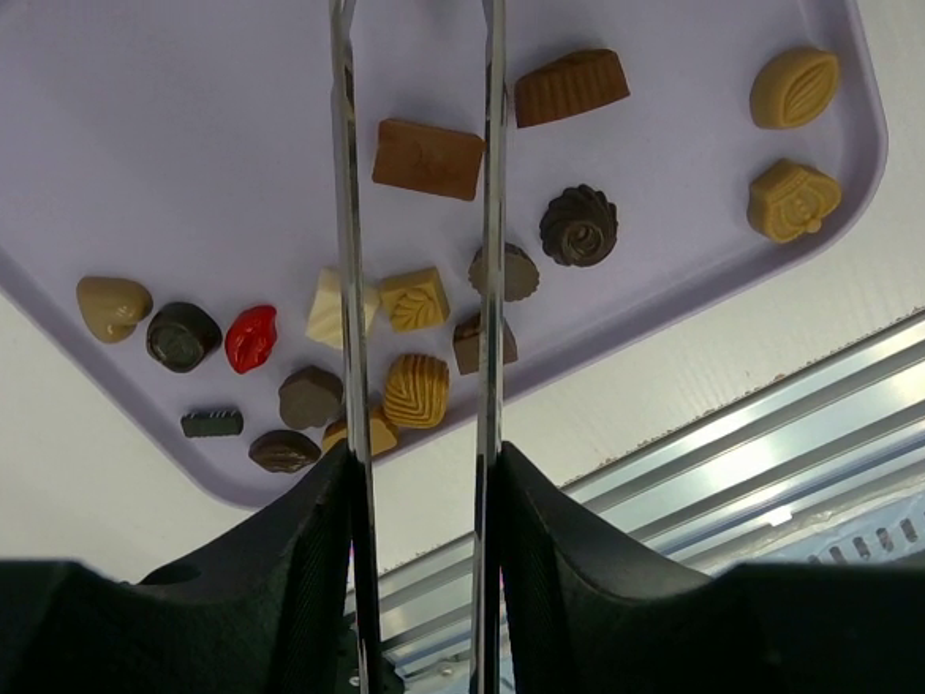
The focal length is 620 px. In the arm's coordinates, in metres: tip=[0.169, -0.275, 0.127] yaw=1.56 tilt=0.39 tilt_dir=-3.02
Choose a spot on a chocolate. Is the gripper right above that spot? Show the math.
Chocolate: pixel (579, 228)
Where the gripper would land: (440, 306)
Gap right in the image: about 0.049 m
Gap up in the image: about 0.032 m
Image right, in the arm's axes = (cos(yaw), sin(yaw)) = (cos(1.56), sin(1.56)) = (0.011, 1.000)
Image up, in the arm's axes = (-sin(yaw), cos(yaw)) = (-1.000, 0.011)
Move = gap right * image right + gap up * image up = 0.049 * (0.011, 1.000) + 0.032 * (-1.000, 0.011) = (-0.031, 0.049) m
Target = tip + move = (0.169, -0.275) + (-0.031, 0.049) = (0.138, -0.226) m
Length of the move = sqrt((-0.031)^2 + 0.049^2) = 0.058 m
Lined up (within 0.02 m)? 0.058 >= 0.02, so no
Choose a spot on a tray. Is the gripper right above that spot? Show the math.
Tray: pixel (143, 141)
Where the gripper would land: (440, 306)
Gap right in the image: about -0.110 m
Gap up in the image: about 0.057 m
Image right, in the arm's axes = (cos(yaw), sin(yaw)) = (cos(1.56), sin(1.56)) = (0.011, 1.000)
Image up, in the arm's axes = (-sin(yaw), cos(yaw)) = (-1.000, 0.011)
Move = gap right * image right + gap up * image up = -0.110 * (0.011, 1.000) + 0.057 * (-1.000, 0.011) = (-0.058, -0.109) m
Target = tip + move = (0.169, -0.275) + (-0.058, -0.109) = (0.111, -0.384) m
Length of the move = sqrt((-0.058)^2 + (-0.109)^2) = 0.123 m
Lined up (within 0.02 m)? 0.123 >= 0.02, so no
